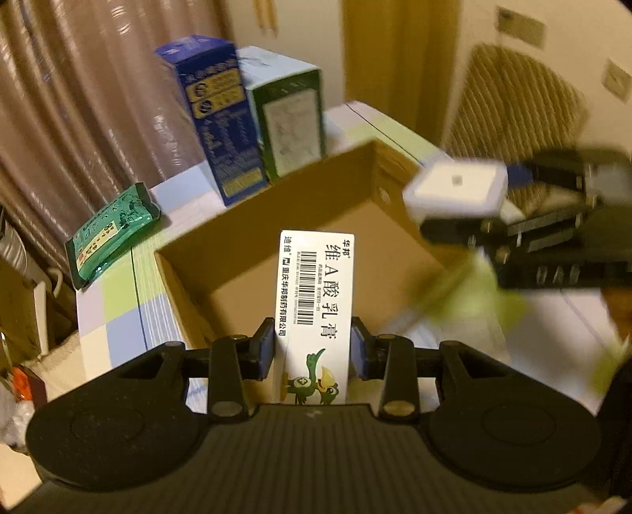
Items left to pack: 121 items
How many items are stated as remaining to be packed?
There are 121 items remaining to be packed.

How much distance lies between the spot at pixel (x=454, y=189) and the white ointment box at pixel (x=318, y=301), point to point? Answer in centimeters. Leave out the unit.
11.4

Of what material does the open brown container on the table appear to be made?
It appears to be made of cardboard.

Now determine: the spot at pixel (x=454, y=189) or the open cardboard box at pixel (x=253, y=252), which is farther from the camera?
open cardboard box

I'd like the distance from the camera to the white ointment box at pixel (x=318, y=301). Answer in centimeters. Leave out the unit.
13.5

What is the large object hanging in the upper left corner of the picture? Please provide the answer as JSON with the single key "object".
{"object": "curtain"}

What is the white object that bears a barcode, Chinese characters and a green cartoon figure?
It is a small box of ointment.

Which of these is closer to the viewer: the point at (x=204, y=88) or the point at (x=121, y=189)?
point at (x=204, y=88)

